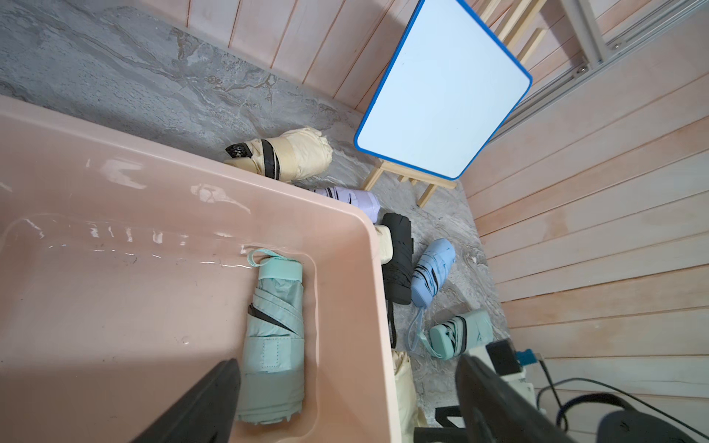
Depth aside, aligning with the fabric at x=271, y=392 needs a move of seventy-three millimetres left and one hundred fifty-two millimetres down.
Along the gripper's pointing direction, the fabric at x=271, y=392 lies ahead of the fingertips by eighty-three millimetres.
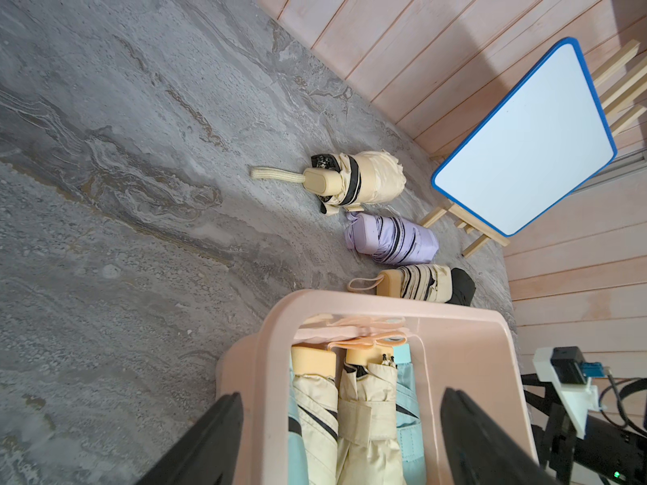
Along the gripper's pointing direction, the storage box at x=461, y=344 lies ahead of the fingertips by one hundred sixty-nine millimetres.
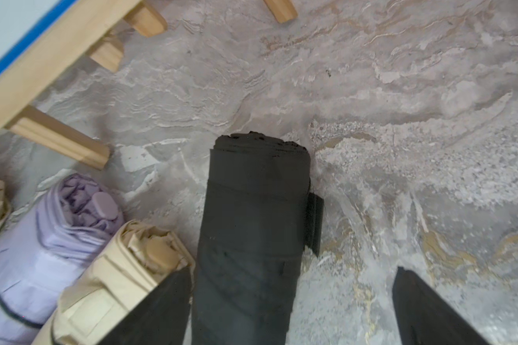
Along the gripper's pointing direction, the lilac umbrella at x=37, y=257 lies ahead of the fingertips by fifty-two millimetres.
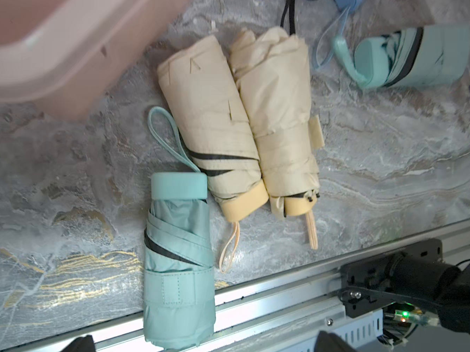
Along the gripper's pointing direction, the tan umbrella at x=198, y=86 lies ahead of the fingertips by one hundred fifty-eight millimetres.
